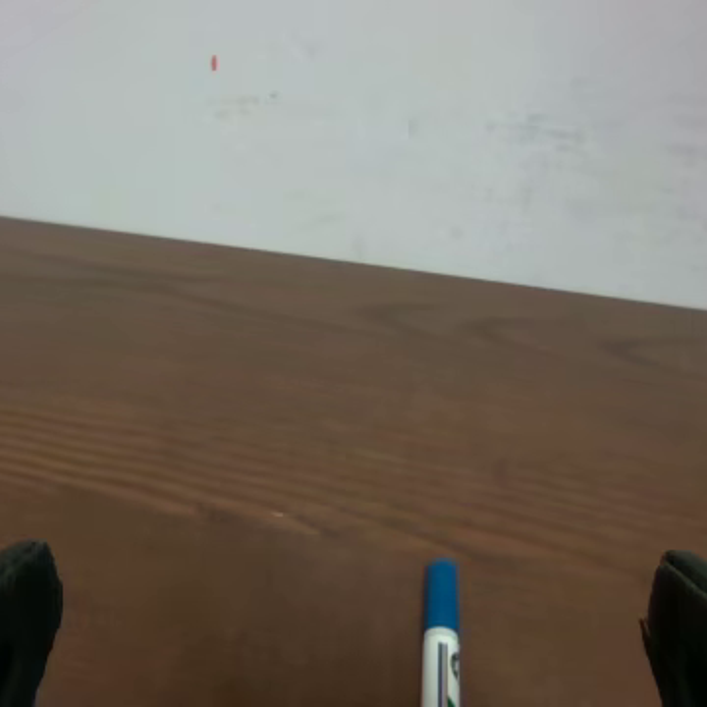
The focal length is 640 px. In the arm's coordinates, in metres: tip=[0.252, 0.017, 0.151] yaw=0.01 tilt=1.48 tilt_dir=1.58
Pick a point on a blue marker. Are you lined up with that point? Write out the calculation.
Blue marker: at (438, 656)
Going straight down, the gripper lands: below the image
Gap right in the image ~ 0.049 m
Gap up in the image ~ 0.090 m
Image right, in the arm's axes = (cos(yaw), sin(yaw)) = (cos(0.01), sin(0.01)) = (1.000, 0.010)
Image up, in the arm's axes = (-sin(yaw), cos(yaw)) = (-0.010, 1.000)
Move = gap right * image right + gap up * image up = 0.049 * (1.000, 0.010) + 0.090 * (-0.010, 1.000) = (0.048, 0.090) m
New position = tip + move = (0.252, 0.017) + (0.048, 0.090) = (0.300, 0.107) m
Length of the move = sqrt(0.048**2 + 0.090**2) = 0.102 m
Lined up (within 0.02 m)? 0.102 >= 0.02, so no
